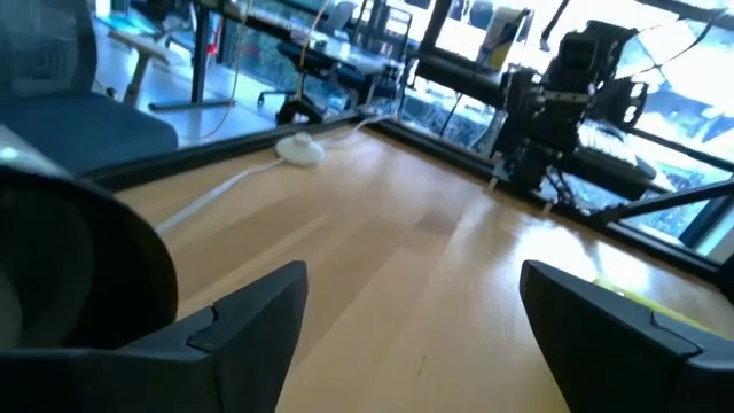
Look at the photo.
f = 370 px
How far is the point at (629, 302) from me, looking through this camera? 7.4 cm
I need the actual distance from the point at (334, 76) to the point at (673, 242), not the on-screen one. 243.9 cm
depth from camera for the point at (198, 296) 27.5 cm
